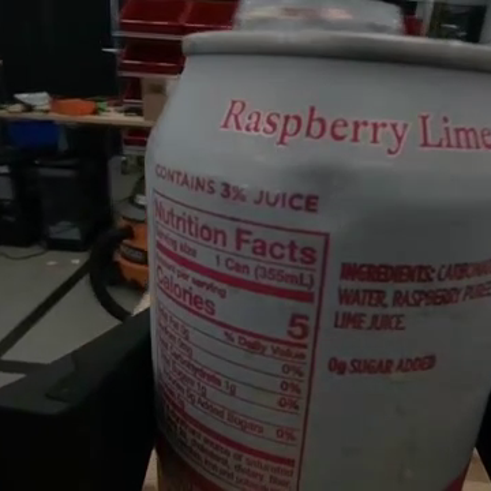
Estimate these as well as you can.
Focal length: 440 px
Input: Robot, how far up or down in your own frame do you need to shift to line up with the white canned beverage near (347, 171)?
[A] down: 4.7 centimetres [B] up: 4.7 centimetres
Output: [B] up: 4.7 centimetres
